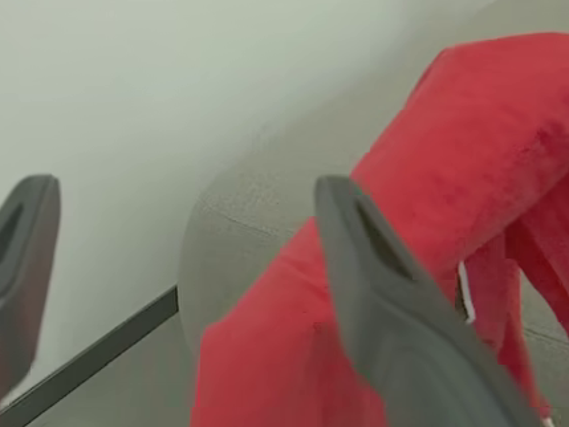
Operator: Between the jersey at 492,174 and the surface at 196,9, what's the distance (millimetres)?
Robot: About 778mm, straight-line.
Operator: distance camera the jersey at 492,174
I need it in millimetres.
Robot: It's about 182mm away.
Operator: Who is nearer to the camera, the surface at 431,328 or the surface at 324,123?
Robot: The closer one is the surface at 431,328.
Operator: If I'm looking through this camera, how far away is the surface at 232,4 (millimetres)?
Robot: Roughly 939mm from the viewpoint.
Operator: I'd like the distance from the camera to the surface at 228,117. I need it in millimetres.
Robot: The surface at 228,117 sits about 1003mm away.
